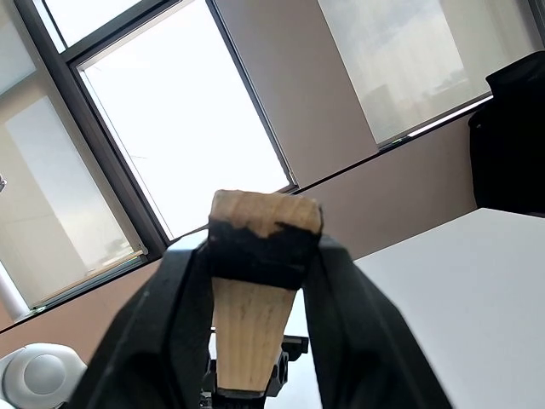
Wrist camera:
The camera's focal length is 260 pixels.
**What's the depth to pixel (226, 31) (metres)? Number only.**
1.35

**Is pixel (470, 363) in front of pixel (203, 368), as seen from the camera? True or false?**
false

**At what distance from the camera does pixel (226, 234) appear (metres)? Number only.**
0.08

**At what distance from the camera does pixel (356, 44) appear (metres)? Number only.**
1.38

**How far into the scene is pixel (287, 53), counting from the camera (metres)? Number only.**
1.32

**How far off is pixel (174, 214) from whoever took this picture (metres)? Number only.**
1.64

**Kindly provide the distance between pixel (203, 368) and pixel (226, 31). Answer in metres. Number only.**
1.64

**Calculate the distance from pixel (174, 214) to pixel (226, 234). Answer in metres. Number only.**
1.66

